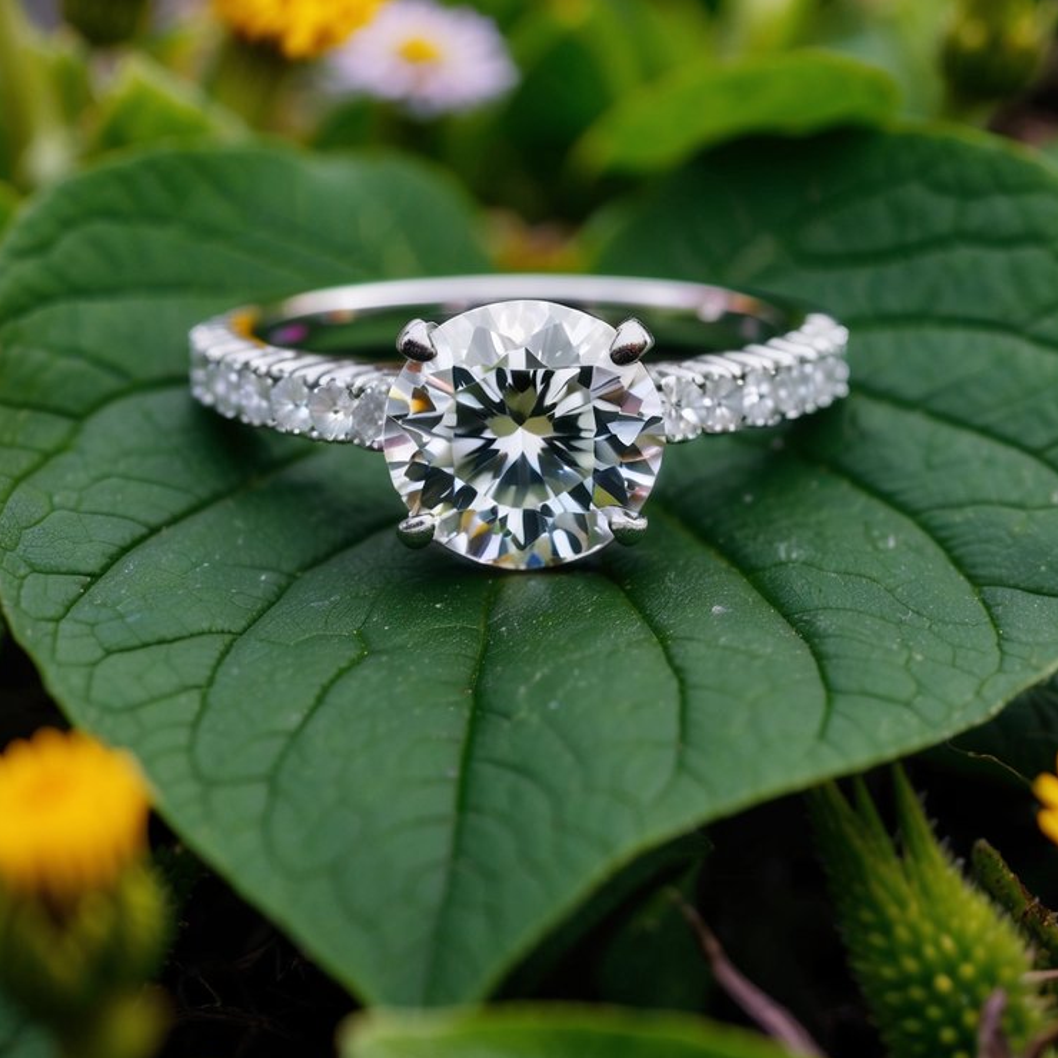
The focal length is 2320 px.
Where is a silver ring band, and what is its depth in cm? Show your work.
Pixel: (356, 388)
Endpoints: (195, 358), (841, 352)
Size in pixels = sqrt((841 - 195)^2 + (358 - 352)^2) = 646 px
Real size ≈ 2.2 cm
Depth = focal length * real size / size in pixels = 2320 * 2.2 / 646 = 7.9 cm
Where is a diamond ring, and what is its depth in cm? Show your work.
Pixel: (518, 395)
Endpoints: (195, 395), (841, 395)
Size in pixels = 841 - 195 = 646 px
Real size ≈ 2.2 cm
Depth = focal length * real size / size in pixels = 2320 * 2.2 / 646 = 7.9 cm
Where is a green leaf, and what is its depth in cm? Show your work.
Pixel: (738, 106)
Endpoints: (585, 137), (891, 79)
Size in pixels = sqrt((891 - 585)^2 + (137 - 79)^2) = 311 px
Real size ≈ 1.2 cm
Depth = focal length * real size / size in pixels = 2320 * 1.2 / 311 = 9.0 cm
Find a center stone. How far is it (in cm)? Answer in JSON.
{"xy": [523, 433], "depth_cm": 7.9}
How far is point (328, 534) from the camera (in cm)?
7.6
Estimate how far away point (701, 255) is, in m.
0.091
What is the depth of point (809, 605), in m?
0.072
